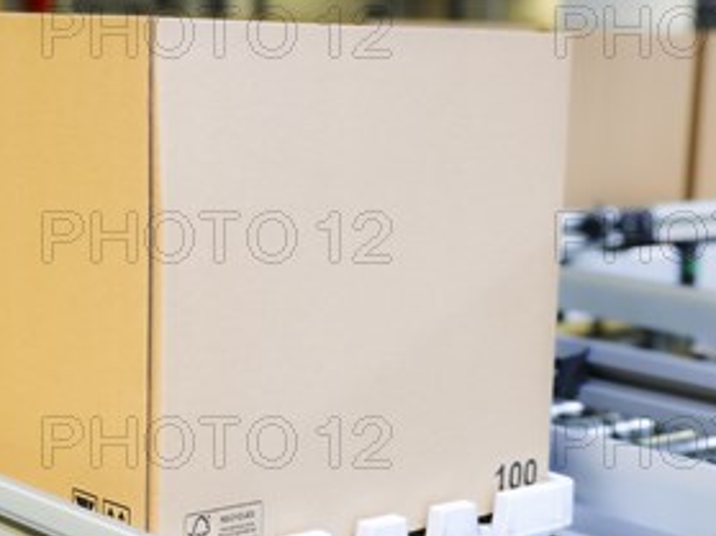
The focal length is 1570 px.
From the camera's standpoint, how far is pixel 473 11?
15.4m

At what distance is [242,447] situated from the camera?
49.9 inches

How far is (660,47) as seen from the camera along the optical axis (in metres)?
3.52

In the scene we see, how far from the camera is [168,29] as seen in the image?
1.16 metres

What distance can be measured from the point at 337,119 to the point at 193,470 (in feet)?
1.01

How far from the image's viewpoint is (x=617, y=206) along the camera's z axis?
3546 mm

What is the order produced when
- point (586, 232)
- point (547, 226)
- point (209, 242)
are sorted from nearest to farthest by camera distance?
point (209, 242) < point (547, 226) < point (586, 232)

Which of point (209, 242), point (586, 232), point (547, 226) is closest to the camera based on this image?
point (209, 242)

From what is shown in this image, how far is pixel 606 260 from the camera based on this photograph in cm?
349

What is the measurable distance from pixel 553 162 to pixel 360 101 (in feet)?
0.83

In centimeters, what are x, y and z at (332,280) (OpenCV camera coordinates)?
(-2, 1, 131)

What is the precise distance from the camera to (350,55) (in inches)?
50.7

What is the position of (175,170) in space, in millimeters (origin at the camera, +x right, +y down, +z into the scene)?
(-138, -74, 1180)

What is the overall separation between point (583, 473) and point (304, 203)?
566 millimetres

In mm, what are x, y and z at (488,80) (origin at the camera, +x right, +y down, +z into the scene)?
(116, -166, 1401)

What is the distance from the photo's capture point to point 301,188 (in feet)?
4.17

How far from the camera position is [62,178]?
1256 mm

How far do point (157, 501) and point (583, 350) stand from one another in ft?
3.09

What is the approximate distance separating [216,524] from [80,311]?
205 millimetres

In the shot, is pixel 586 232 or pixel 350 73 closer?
pixel 350 73

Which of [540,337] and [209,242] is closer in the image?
[209,242]

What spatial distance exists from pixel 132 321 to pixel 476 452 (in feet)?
1.28
